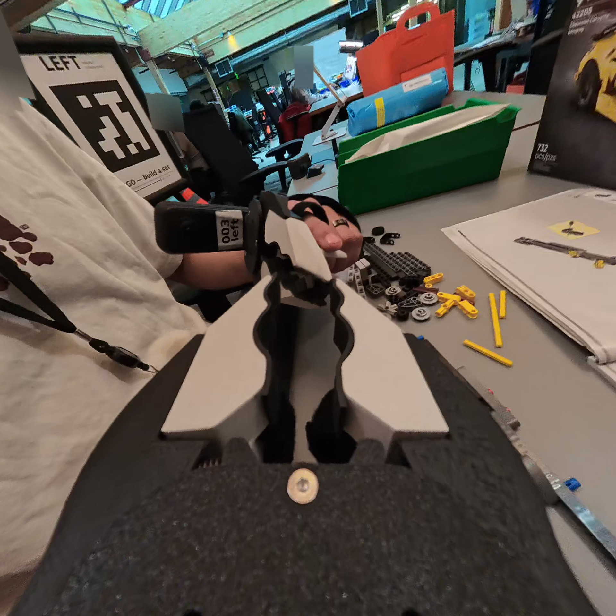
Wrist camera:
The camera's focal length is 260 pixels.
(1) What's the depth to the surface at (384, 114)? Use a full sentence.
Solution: From the lens, the surface at (384, 114) is about 101.8 centimeters away.
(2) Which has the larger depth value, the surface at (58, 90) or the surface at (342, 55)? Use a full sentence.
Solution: Given the surface at (58, 90) and the surface at (342, 55), the farther one from the lens is the surface at (342, 55).
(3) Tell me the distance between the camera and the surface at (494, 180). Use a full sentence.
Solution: The surface at (494, 180) is at a depth of 45.9 centimeters.
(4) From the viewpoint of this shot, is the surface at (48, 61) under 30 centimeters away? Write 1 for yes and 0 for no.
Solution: 0
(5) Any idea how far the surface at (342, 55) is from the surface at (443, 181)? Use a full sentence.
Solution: The surface at (443, 181) lies at a distance from the surface at (342, 55) of about 541.2 centimeters.
